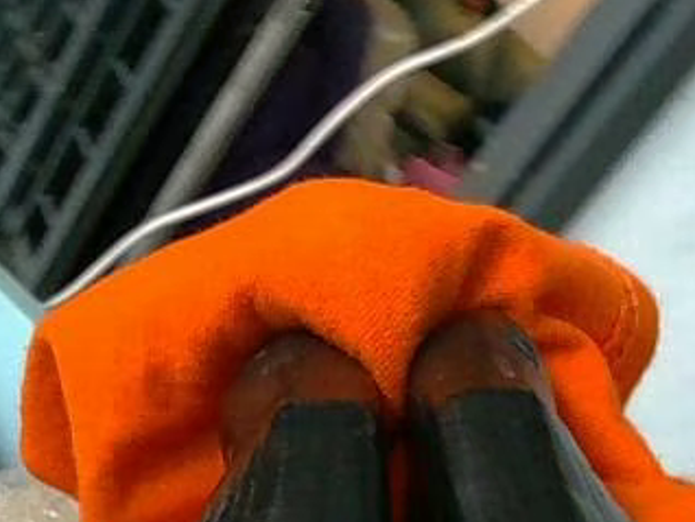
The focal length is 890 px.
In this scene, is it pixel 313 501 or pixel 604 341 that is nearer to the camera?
pixel 313 501

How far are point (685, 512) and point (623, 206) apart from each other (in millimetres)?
684

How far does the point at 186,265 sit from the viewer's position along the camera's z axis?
95 mm

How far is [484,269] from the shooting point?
9.2cm

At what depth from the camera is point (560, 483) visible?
63mm

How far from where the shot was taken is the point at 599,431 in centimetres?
9.9

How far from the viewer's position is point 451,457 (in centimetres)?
6.8

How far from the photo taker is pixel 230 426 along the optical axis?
8.6 cm

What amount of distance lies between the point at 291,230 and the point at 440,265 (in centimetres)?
1.6

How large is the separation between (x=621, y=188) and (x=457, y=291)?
2.235ft

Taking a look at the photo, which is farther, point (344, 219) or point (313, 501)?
point (344, 219)

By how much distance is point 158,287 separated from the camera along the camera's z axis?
0.094 m

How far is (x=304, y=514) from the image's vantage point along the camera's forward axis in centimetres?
6.2

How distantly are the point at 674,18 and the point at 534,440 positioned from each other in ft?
2.234

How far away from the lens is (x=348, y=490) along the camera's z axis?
6.4 centimetres

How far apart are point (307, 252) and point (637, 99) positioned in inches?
26.41

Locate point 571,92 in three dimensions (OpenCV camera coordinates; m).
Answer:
(0.178, -0.134, 0.718)

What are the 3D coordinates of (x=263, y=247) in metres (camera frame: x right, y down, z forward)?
(-0.009, -0.001, 0.091)

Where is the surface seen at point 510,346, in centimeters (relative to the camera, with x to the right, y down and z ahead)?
(1.5, 0.8, 8.3)
